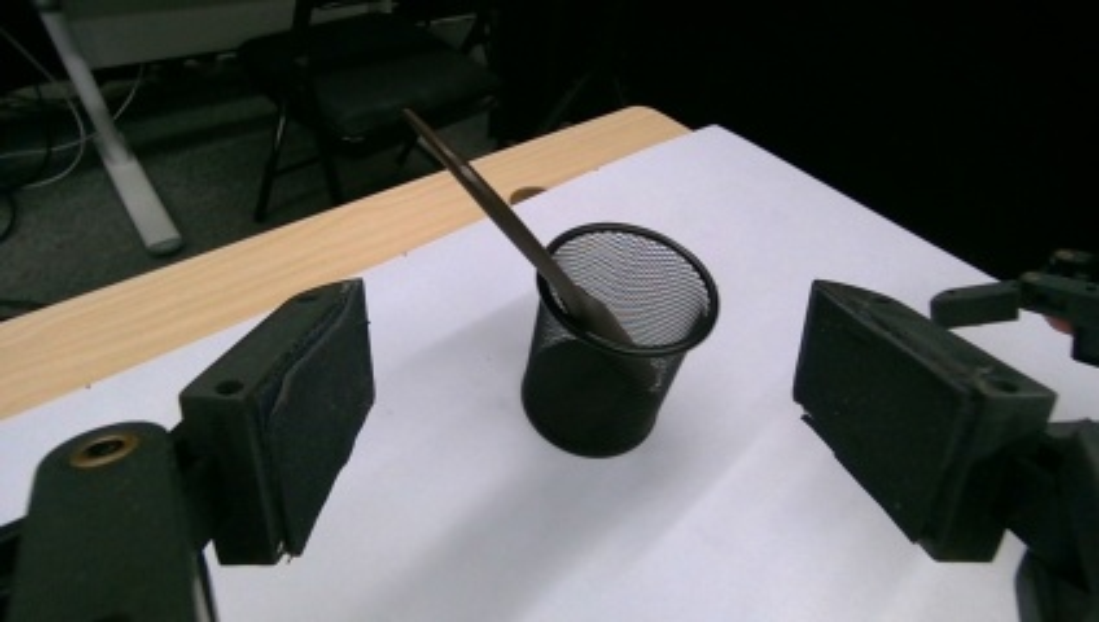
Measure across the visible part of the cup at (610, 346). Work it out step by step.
Actual size ≈ 12.6 cm
Edge pixels: (575, 451), (648, 233)
Size in pixels = sqrt((648 - 575)^2 + (451 - 233)^2) = 230 px
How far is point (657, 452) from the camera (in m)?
0.33
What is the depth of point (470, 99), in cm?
108.3
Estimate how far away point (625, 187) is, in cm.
50.4
